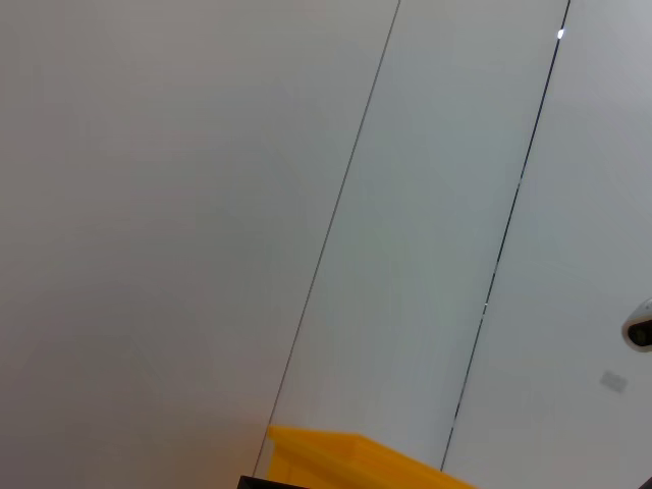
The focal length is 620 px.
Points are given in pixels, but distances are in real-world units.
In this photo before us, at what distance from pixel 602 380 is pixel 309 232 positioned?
0.474m

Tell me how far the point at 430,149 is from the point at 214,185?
13.53 inches

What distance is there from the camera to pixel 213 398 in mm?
575

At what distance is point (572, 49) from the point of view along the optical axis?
0.979m

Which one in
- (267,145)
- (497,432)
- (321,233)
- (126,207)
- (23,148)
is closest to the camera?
(23,148)

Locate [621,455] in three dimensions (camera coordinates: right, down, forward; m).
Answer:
(0.385, 0.265, 0.797)

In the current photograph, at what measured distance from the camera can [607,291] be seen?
0.859 m

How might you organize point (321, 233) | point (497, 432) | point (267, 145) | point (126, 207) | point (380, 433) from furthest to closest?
point (497, 432) → point (380, 433) → point (321, 233) → point (267, 145) → point (126, 207)

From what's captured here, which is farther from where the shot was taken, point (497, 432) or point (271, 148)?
point (497, 432)

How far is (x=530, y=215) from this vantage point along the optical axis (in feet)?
3.119

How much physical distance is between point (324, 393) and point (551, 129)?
56.2 cm

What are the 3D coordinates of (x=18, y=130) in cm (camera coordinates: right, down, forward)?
(-19.9, -7.8, 41.5)

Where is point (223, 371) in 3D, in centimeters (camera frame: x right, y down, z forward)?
(-8.9, 11.5, 57.9)

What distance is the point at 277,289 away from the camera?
616 millimetres

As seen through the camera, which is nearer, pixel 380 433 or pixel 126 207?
pixel 126 207

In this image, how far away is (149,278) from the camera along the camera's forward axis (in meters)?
0.504

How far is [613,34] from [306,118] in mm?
599

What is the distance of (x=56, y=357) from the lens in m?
0.457

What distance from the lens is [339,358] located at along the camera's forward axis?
708 mm

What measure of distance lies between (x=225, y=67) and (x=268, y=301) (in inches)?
8.75

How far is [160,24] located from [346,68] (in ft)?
0.737

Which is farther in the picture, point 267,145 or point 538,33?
point 538,33

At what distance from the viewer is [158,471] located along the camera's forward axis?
0.541m
